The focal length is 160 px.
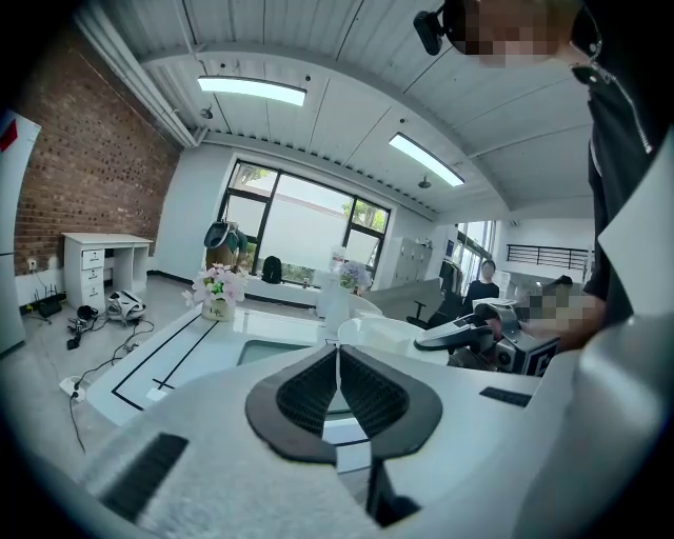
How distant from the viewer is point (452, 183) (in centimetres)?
179.0

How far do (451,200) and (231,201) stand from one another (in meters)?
4.47

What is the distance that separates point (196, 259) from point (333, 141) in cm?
307.9

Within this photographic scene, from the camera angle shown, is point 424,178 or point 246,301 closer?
point 424,178

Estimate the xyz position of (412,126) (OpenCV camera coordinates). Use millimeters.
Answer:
(916, -1727, 1454)

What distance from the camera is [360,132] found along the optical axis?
5.943ft

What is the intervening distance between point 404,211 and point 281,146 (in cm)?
295.2

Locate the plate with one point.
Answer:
(381, 334)

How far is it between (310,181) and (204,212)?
2.09 metres

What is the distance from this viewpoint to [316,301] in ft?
10.03

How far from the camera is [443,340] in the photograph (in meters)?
0.17

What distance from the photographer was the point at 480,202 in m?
2.39

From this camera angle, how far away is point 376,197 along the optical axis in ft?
10.49

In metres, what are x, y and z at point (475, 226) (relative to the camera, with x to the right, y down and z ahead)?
(5.304, -1.587, 4.885)

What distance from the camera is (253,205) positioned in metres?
2.78

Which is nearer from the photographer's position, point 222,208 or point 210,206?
point 210,206

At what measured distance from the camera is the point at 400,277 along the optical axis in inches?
122.70

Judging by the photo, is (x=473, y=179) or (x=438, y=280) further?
(x=438, y=280)
